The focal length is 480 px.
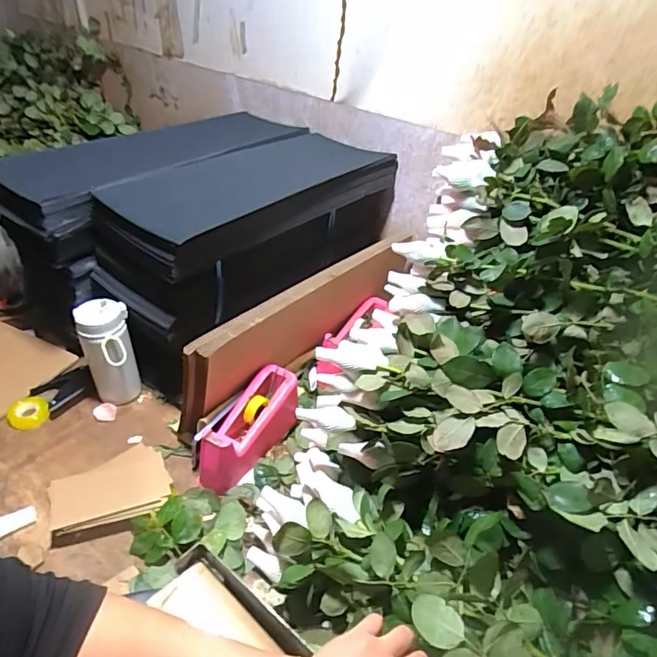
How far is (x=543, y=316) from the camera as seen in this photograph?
63.8cm

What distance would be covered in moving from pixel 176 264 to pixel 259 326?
15.2 centimetres

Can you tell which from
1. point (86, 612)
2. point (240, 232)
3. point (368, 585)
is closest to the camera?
point (86, 612)

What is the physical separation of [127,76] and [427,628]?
170.7 centimetres

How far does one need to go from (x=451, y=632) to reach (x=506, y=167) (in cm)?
61.3

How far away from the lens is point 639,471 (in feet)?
1.716

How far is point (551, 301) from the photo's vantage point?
652mm

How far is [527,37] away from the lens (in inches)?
30.45

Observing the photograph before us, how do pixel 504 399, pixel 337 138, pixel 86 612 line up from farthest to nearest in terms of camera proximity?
pixel 337 138 > pixel 504 399 > pixel 86 612

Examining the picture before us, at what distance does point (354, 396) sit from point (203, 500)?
0.280 meters

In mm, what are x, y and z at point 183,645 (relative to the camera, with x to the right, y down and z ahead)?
(-104, 229, 349)

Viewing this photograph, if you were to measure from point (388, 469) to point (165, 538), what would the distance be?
31.5 centimetres

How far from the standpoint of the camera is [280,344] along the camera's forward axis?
82.1cm

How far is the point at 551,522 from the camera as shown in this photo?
551mm

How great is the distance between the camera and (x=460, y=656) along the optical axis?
446mm

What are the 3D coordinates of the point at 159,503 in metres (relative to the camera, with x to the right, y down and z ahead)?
(-0.242, 0.250, 0.690)

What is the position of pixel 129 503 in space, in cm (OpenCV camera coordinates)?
(-28.2, 24.8, 68.5)

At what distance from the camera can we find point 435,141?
0.951 m

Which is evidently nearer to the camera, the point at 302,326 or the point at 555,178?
the point at 555,178

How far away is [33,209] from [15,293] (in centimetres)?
42.6

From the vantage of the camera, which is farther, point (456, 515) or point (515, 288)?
point (515, 288)

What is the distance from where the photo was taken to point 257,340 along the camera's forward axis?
752 millimetres

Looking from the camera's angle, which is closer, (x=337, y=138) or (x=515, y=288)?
(x=515, y=288)
